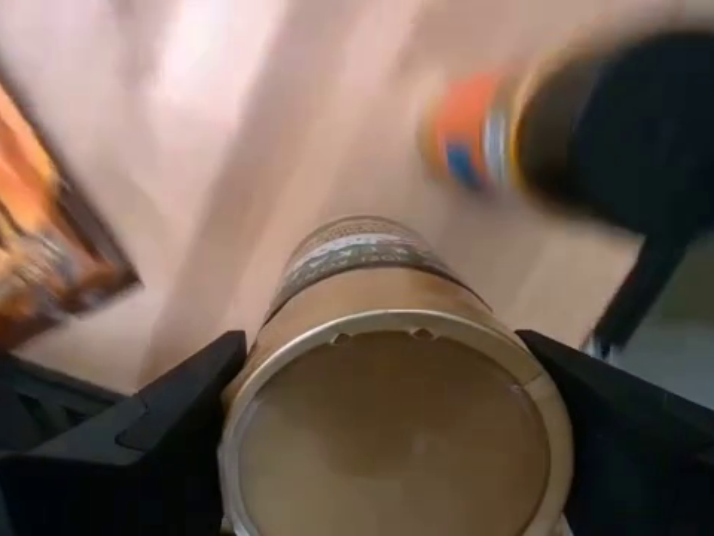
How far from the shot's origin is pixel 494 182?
13.2cm

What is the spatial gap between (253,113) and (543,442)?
15.6 centimetres

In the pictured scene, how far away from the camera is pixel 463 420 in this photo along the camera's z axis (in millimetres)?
78

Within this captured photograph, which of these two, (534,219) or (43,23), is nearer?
(43,23)

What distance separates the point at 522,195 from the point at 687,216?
34 mm

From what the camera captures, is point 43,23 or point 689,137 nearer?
point 689,137

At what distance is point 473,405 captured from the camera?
0.255 ft

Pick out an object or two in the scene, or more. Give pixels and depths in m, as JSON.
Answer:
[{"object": "tan round jar", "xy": [396, 395], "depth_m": 0.077}]

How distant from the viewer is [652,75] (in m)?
0.089

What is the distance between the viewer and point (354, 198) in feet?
0.658

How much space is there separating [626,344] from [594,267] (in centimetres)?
4.5

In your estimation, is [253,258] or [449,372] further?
[253,258]

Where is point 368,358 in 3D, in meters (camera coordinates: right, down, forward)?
(0.002, 0.014, 0.075)

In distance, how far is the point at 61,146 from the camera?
0.181 metres

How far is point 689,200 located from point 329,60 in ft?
0.438

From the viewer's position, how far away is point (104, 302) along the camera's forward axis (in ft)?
0.649

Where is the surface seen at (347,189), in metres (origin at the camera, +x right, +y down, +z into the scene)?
(-0.004, -0.032, 0.199)

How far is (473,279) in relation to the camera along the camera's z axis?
0.217 metres
